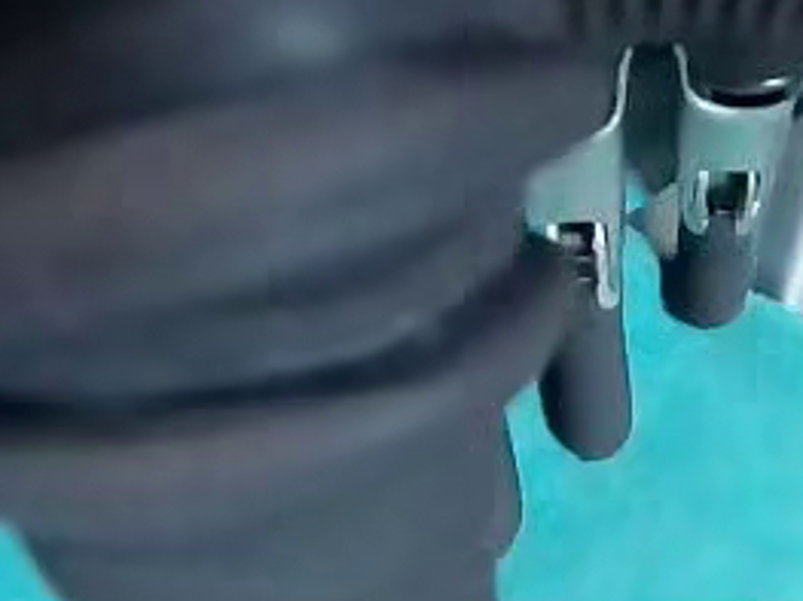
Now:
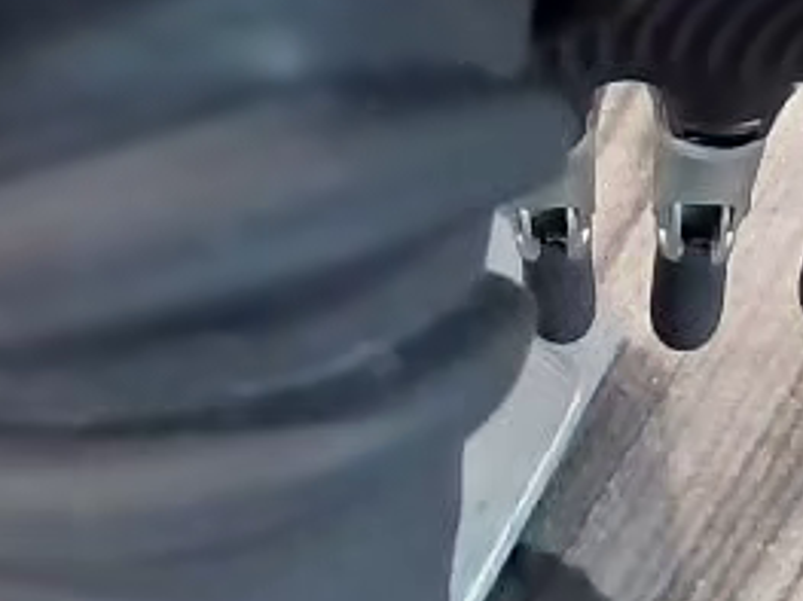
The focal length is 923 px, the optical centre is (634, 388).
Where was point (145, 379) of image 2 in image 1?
on the gripper
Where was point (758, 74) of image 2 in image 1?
on the gripper
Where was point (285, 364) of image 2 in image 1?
on the gripper
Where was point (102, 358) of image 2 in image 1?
on the gripper
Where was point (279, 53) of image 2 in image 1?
on the gripper
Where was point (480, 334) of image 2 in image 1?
on the gripper
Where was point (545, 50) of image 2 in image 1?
on the gripper
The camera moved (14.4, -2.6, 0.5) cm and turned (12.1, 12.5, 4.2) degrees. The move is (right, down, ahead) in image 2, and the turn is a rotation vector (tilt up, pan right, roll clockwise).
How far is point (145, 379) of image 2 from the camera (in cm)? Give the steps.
In image 1: it moves with the camera, so can't triangulate
Depth by eye: about 5.1 cm
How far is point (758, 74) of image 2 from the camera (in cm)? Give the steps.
In image 1: it moves with the camera, so can't triangulate
Depth by eye: about 9.9 cm
